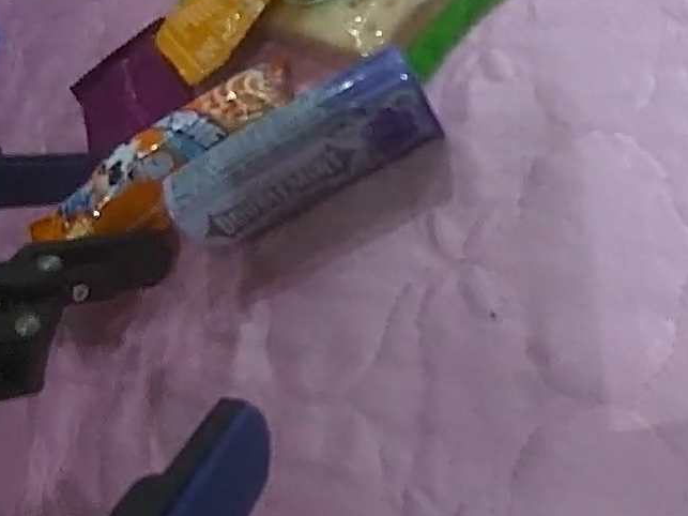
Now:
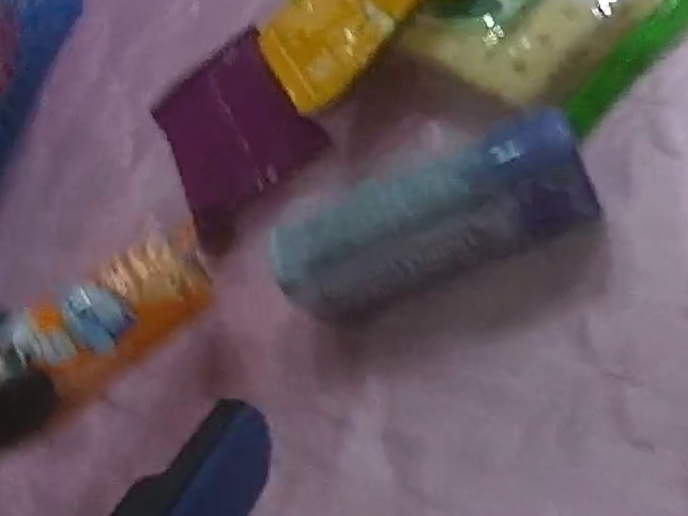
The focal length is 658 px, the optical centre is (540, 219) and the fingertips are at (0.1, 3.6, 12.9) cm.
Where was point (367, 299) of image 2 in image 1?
[247, 221]
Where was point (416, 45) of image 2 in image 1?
[286, 23]
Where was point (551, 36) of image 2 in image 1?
[396, 0]
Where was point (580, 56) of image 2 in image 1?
[420, 13]
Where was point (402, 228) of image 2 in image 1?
[273, 154]
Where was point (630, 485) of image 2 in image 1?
[485, 355]
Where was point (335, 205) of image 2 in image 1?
[217, 146]
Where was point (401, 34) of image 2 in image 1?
[273, 15]
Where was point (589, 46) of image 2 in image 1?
[427, 5]
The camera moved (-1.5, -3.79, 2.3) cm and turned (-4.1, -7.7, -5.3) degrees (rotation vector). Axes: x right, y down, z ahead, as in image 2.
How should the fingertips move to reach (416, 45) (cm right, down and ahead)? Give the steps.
Same point in image 1: (286, 23)
Lens distortion: too large to triangulate
Depth by eye ≈ 18.7 cm
Right of the camera ≈ -3.7 cm
Down from the camera ≈ -5.1 cm
Offset = (right, down, depth) - fingertips = (-3.7, -5.1, 18.7) - (0.1, 3.6, 12.9) = (-3.8, -8.7, 5.8) cm
Between the fingers? no
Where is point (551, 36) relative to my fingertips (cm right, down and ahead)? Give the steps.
Same point in image 1: (396, 0)
Lens distortion: too large to triangulate
Depth by eye ≈ 17.8 cm
Right of the camera = (x - centre x) × depth / focal length = (551 - 540) × 17.8 / 658 = 0.3 cm
Down from the camera = (y - centre y) × depth / focal length = (36 - 219) × 17.8 / 658 = -5.0 cm
Offset = (right, down, depth) - fingertips = (0.3, -5.0, 17.8) - (0.1, 3.6, 12.9) = (0.2, -8.6, 4.9) cm
Between the fingers? no
